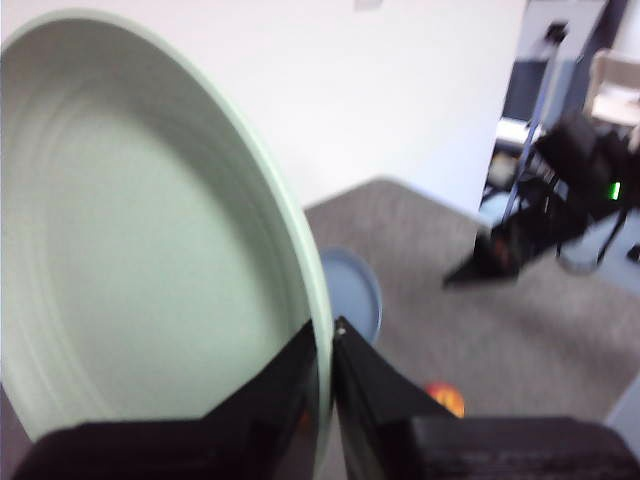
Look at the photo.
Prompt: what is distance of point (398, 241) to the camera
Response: roughly 107.3 centimetres

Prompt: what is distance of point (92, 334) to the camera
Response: roughly 19.4 centimetres

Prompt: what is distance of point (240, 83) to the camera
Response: roughly 93.3 centimetres

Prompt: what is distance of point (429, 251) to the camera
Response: roughly 104.0 centimetres

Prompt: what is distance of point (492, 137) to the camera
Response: roughly 166.6 centimetres

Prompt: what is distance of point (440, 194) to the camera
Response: roughly 161.4 centimetres

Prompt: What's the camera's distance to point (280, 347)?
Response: roughly 15.7 centimetres

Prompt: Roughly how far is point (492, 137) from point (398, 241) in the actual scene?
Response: roughly 82.8 centimetres

